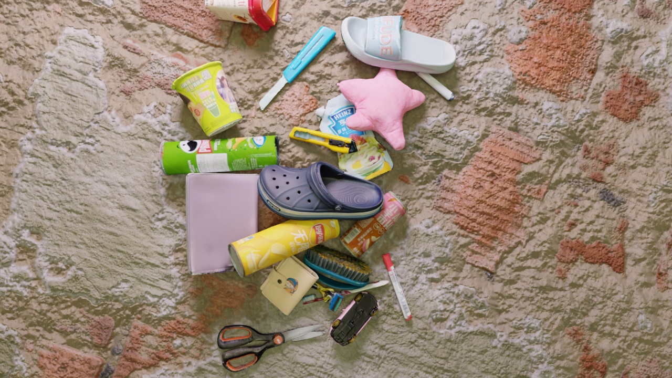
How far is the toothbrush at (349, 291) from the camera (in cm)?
101.2
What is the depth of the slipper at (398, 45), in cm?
97.4
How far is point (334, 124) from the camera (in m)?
0.985
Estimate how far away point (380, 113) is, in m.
0.941
